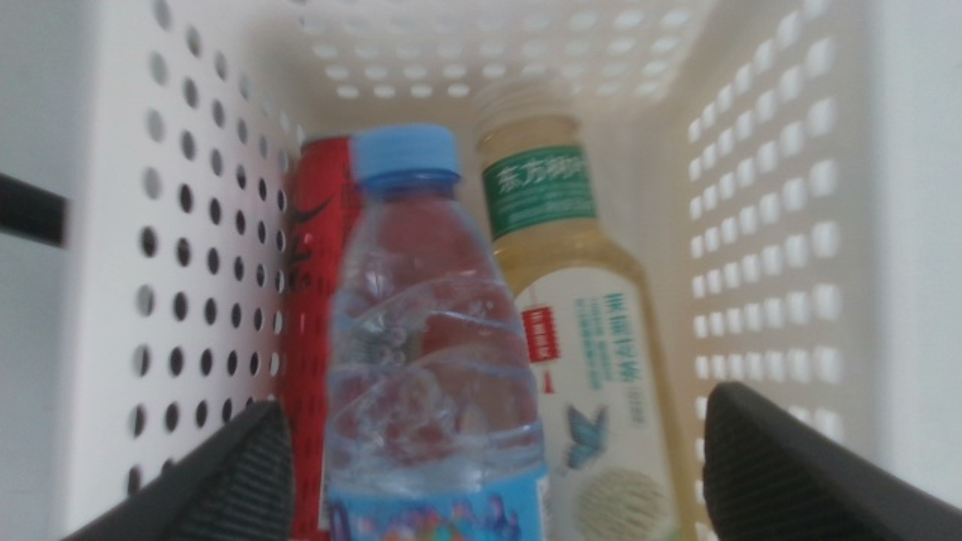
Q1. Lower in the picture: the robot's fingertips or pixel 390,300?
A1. the robot's fingertips

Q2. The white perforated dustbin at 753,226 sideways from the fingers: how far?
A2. 3.4 in to the right

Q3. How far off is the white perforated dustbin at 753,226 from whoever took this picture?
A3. 8.9 in

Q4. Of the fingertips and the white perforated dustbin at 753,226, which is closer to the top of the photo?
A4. the white perforated dustbin at 753,226

